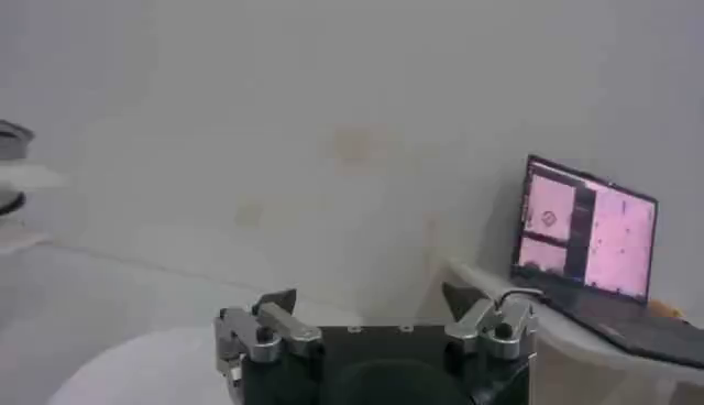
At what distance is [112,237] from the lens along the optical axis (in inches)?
25.92

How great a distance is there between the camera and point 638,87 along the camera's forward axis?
0.809m

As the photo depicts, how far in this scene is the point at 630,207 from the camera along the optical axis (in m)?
0.782

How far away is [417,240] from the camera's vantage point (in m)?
0.763

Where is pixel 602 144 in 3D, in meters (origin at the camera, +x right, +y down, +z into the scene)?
(0.567, -0.144, 0.813)

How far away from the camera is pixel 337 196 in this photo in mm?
722

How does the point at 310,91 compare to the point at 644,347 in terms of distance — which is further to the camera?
the point at 310,91

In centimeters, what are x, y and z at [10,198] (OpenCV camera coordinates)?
(-34.7, -0.9, 35.8)

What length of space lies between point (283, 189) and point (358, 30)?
0.338 m

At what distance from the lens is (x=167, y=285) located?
2.014ft

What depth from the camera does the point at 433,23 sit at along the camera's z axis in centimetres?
70.7

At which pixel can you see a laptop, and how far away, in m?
(589, 231), 0.745 m

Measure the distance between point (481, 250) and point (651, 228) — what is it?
15.36 inches

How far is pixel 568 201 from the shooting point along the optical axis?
73.8 cm

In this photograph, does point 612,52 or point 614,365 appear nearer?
point 614,365

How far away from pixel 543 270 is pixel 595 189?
0.727 ft

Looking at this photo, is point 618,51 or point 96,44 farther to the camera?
point 618,51

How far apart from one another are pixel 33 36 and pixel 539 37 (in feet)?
3.102
